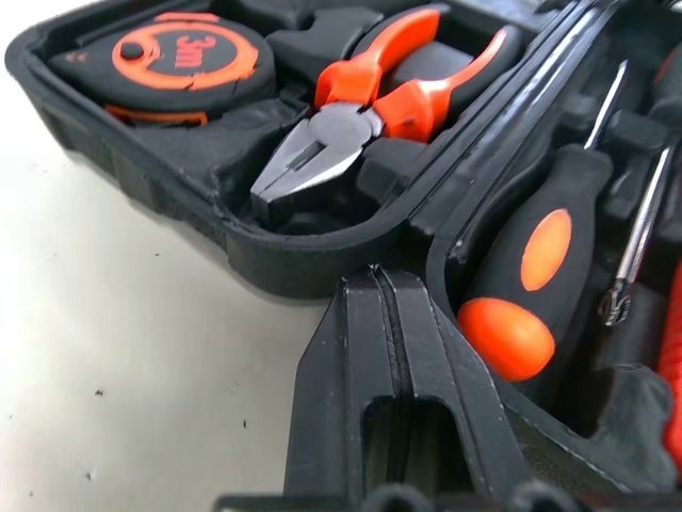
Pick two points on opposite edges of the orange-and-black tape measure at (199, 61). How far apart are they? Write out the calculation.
Physical span: about 5.7 cm
Endpoints: (99, 101), (262, 37)
Span in pixels = sqrt((262 - 99)^2 + (101 - 37)^2) = 175 px
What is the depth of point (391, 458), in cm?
6.1
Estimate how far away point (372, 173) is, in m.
0.110
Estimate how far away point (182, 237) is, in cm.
12.5
